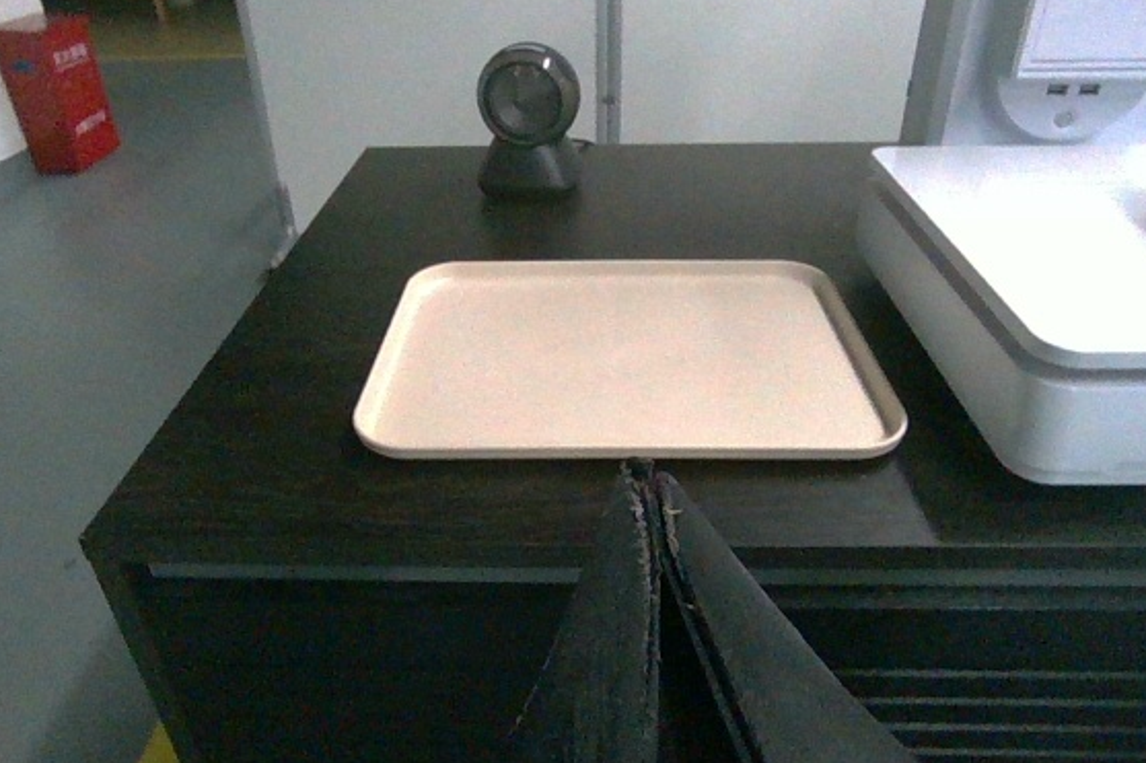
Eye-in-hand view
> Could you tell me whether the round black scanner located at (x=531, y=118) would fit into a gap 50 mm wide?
nope
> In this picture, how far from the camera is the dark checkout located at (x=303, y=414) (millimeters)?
around 484 mm
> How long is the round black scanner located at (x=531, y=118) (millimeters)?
around 133 mm
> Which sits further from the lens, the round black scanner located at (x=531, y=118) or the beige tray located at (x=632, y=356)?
the round black scanner
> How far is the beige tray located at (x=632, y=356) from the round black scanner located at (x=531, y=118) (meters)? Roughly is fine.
around 0.31 m
